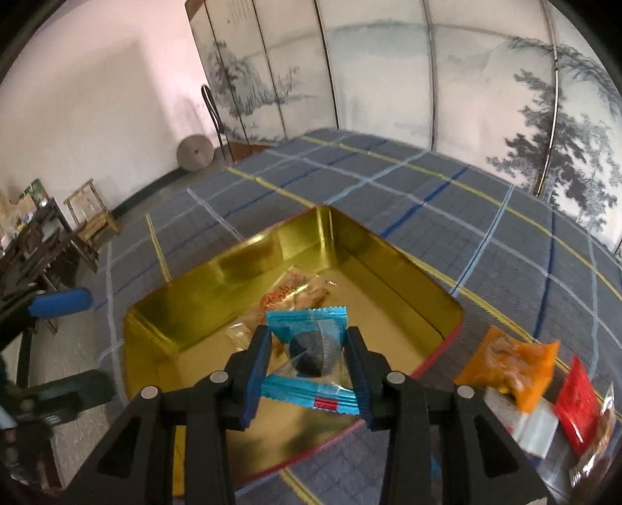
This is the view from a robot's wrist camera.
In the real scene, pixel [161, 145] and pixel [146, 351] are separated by 119 in, point to point.
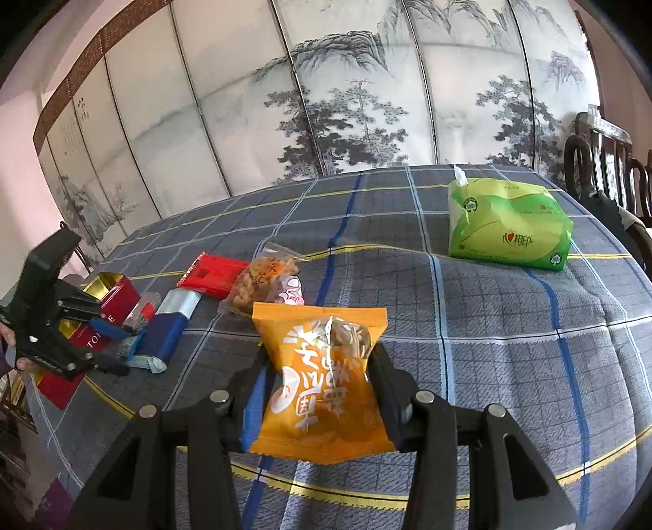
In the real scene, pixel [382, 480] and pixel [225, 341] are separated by 7 in, point to point.
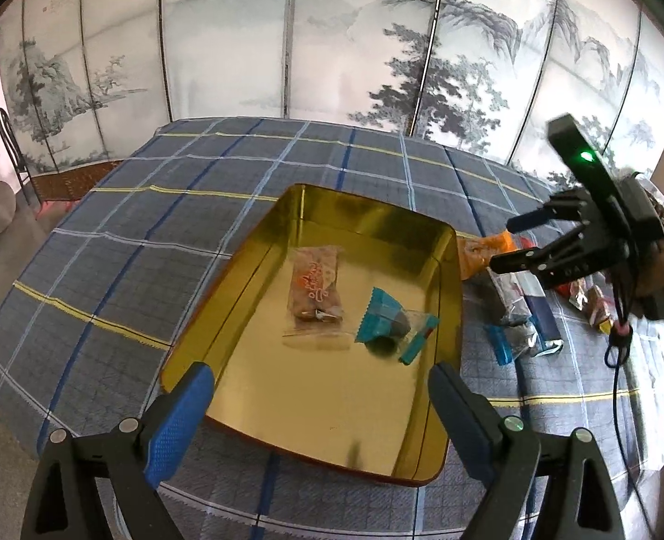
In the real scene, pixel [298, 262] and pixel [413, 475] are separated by 8 in, point to point.
